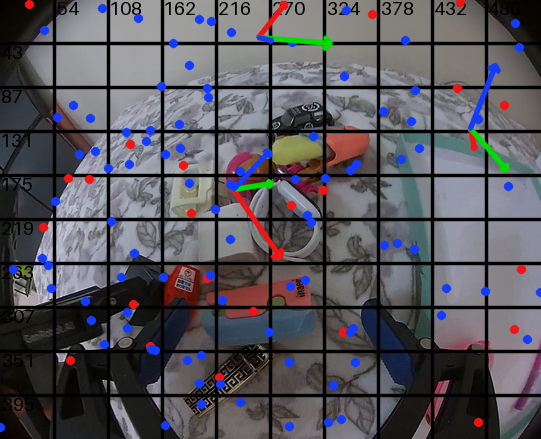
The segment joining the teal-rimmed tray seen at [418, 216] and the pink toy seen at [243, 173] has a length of 5.2 inches.
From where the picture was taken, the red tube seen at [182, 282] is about 5.6 inches away.
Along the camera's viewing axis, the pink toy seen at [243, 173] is 6.0 inches out.
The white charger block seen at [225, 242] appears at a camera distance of 5.5 inches.
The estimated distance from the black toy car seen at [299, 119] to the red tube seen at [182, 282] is 7.3 inches.
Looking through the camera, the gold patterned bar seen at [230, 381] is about 4.3 inches away.
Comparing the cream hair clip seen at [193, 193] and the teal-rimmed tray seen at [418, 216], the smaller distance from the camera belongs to the teal-rimmed tray.
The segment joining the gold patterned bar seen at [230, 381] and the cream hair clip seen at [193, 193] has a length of 6.1 inches.
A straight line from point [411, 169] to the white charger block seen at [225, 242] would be 5.8 inches long.
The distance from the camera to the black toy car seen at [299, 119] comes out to 7.3 inches.
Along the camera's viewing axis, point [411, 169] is 5.0 inches out.
